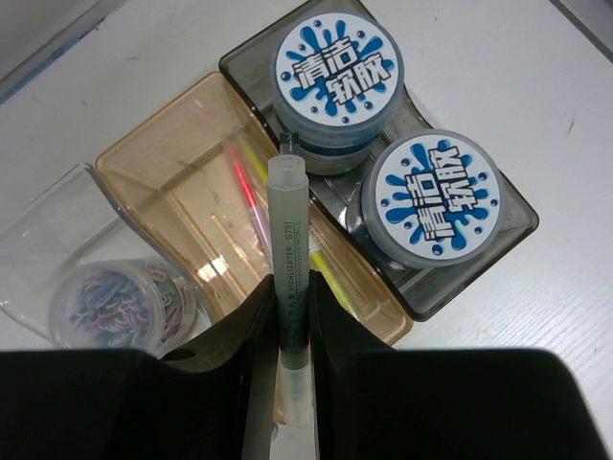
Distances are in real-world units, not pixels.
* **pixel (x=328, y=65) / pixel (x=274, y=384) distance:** 5.5 in
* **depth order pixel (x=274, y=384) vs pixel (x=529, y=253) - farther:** pixel (x=529, y=253)
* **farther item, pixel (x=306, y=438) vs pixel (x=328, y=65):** pixel (x=306, y=438)
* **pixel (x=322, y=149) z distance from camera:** 7.5 in
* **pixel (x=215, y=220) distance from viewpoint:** 9.7 in
